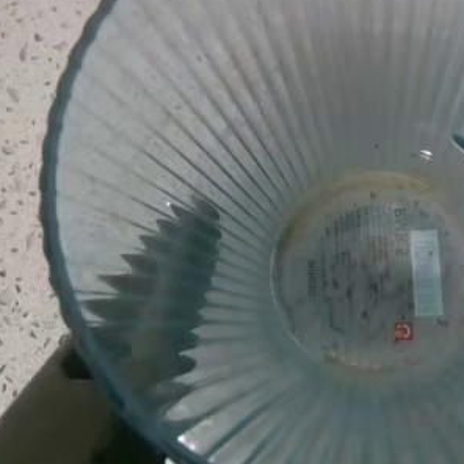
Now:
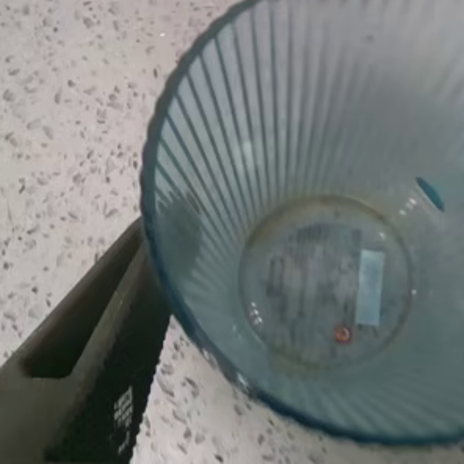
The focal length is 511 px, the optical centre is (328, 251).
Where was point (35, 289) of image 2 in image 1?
[2, 272]
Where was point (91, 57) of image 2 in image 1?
[61, 7]
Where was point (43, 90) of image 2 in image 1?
[6, 44]
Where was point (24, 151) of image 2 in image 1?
out of view
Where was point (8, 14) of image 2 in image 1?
out of view
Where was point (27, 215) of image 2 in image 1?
out of view
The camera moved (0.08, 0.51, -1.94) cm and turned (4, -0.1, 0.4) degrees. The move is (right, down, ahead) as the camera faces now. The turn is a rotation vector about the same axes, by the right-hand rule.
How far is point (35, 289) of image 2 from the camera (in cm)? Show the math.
In image 1: (2, 272)
Lens distortion: small
Corrected for the turn = (2, 272) rotated by (-4, 0.1, -0.4) degrees = (2, 310)
Shift in x = 2 - 35 = -33 px
Pixels from centre = 2 - 328 = -326 px
Depth = (focal length * move right - pixels from centre * move ahead) / shift = (511 * 0.08 - (-326) * (-1.94)) / (-33) = (40.88 - 632.44) / (-33) = -591.56 / (-33) = 17.9 cm
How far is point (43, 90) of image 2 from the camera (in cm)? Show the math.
In image 1: (6, 44)
Lens distortion: too large to triangulate
Depth ~ 19.1 cm
